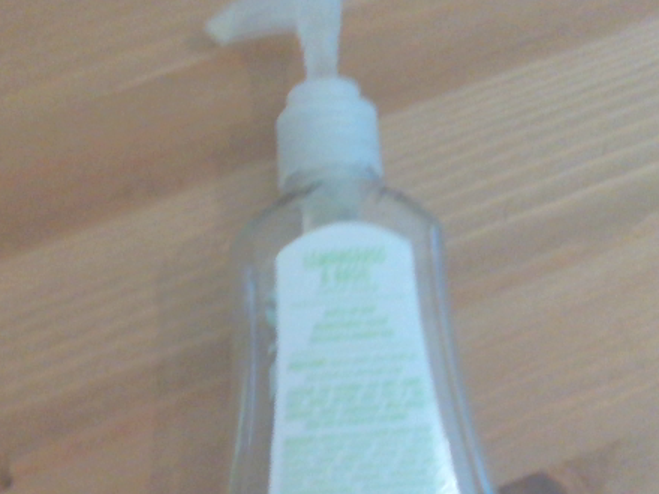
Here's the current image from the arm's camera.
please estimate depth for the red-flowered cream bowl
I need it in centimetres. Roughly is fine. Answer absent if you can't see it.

absent

